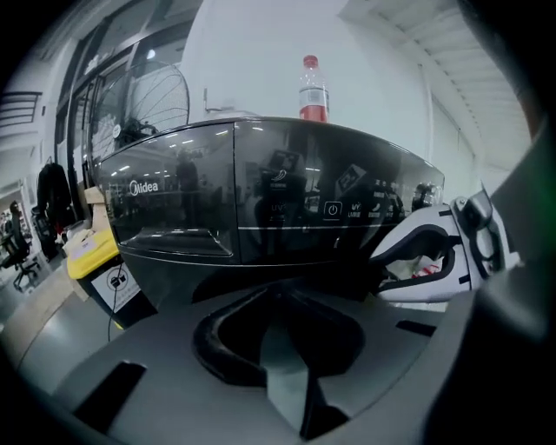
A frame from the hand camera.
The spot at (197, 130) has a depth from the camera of 0.10 m.
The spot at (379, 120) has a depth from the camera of 0.67 m.
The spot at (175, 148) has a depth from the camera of 0.10 m.
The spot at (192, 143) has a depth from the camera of 0.10 m.
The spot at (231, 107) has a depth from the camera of 0.61 m.
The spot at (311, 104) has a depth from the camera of 0.21 m.
